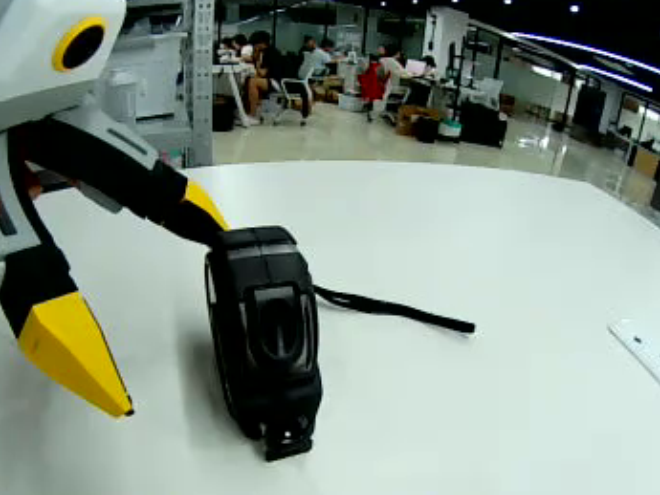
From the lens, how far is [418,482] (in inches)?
6.73

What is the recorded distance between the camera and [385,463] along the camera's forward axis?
0.179 meters

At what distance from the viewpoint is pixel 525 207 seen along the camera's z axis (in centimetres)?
58.4

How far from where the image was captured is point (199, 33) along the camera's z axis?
88.0 cm

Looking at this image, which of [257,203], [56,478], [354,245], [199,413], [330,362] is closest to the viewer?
[56,478]

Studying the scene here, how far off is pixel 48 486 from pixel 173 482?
0.067 metres

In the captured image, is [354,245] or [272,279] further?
[354,245]

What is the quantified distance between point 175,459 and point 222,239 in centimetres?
11.2

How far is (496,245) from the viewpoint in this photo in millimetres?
433

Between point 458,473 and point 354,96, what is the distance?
5.677 meters

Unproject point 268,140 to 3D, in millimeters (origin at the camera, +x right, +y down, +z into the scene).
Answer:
(-591, -1091, 3953)

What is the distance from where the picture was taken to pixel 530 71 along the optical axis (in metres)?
5.566

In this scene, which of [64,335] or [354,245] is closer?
[64,335]

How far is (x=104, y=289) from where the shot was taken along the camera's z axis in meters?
0.285

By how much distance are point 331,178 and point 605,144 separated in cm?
673.1

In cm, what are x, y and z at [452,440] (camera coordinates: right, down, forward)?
(6.9, 10.2, 19.6)

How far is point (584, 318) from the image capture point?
324 millimetres

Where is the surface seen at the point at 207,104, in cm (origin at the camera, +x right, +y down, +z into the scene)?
(-31.0, -38.9, 99.1)

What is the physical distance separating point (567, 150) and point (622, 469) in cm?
601.8

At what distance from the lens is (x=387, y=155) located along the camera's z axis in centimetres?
375.1

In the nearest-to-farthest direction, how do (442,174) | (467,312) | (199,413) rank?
(199,413) < (467,312) < (442,174)

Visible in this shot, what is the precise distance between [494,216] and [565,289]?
0.559 feet

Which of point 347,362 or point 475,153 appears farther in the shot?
point 475,153
